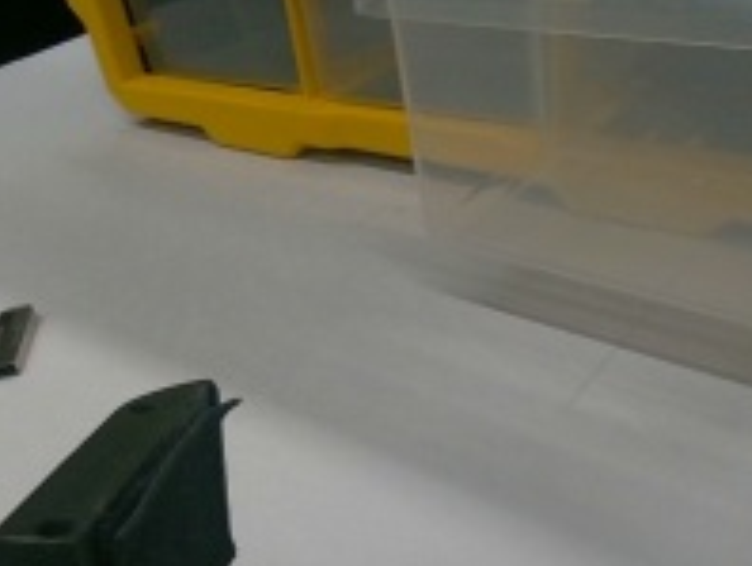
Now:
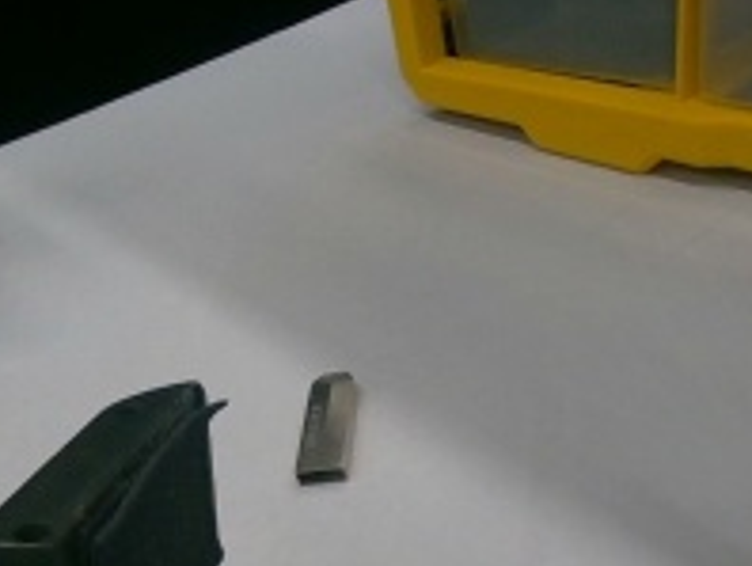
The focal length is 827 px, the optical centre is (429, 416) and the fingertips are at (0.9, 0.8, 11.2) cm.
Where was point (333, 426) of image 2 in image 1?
[11, 339]
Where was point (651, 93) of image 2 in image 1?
[291, 95]
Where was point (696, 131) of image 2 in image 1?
[320, 120]
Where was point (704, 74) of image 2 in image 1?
[321, 77]
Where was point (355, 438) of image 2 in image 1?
[30, 347]
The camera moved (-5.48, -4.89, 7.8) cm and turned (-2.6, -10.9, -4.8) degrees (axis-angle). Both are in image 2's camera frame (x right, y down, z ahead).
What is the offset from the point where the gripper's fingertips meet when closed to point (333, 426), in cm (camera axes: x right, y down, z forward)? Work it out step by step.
Match in image 1: (11, 339)
Lens distortion: small
With the camera's turn undone = (11, 339) rotated by (2.6, 10.9, 4.8) degrees = (200, 282)
Parallax in y = 282 − 426 = -144 px
Pixels from centre = 282 − 416 = -134 px
Depth = (focal length × move down − pixels from centre × move ahead) / parallax = (827 × (-4.89) − (-134) × 7.8) / (-144) = (-4044.03 − (-1045.2)) / (-144) = -2998.83 / (-144) = 20.8 cm
Right of the camera = (x − centre x) × depth / focal length = (333 − 429) × 20.8 / 827 = -2.4 cm
Down from the camera = (y − centre y) × depth / focal length = (426 − 416) × 20.8 / 827 = 0.3 cm
Offset = (right, down, depth) − fingertips = (-2.4, 0.3, 20.8) − (0.9, 0.8, 11.2) = (-3.3, -0.5, 9.6) cm
Between the fingers? no
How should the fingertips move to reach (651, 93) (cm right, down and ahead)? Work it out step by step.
Match in image 1: (291, 95)
Lens distortion: small
With the camera's turn undone = (291, 95) rotated by (2.6, 10.9, 4.8) degrees = (477, 51)
Parallax in x = 477 − 651 = -174 px
Pixels from centre = 477 − 429 = 48 px
Depth = (focal length × move right − pixels from centre × move ahead) / parallax = (827 × (-5.48) − 48 × 7.8) / (-174) = (-4531.96 − 374.4) / (-174) = -4906.36 / (-174) = 28.2 cm
Right of the camera = (x − centre x) × depth / focal length = (651 − 429) × 28.2 / 827 = 7.6 cm
Down from the camera = (y − centre y) × depth / focal length = (93 − 416) × 28.2 / 827 = -11.0 cm
Offset = (right, down, depth) − fingertips = (7.6, -11.0, 28.2) − (0.9, 0.8, 11.2) = (6.7, -11.8, 17.0) cm
Between the fingers? no
